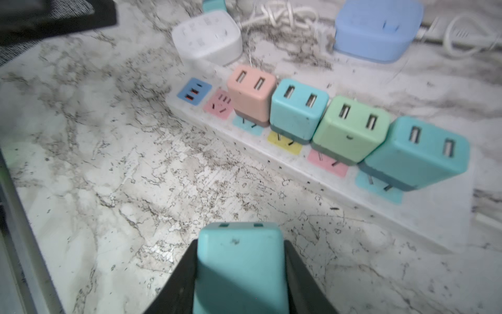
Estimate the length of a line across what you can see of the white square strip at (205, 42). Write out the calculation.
Actual span: about 10.2 cm
Edge pixels: (178, 54), (239, 28)
Span in the image = sqrt((239 - 178)^2 + (54 - 28)^2) = 66 px
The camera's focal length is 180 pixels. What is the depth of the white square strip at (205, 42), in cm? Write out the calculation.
Depth = focal length * actual span / span in the image = 180 * 10.2 / 66 = 27.8 cm
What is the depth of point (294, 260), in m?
0.08
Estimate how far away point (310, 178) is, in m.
0.16
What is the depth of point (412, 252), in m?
0.15
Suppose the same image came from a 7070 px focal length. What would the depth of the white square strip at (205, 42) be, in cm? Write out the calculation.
Depth = focal length * actual span / span in the image = 7070 * 10.2 / 66 = 1092.6 cm
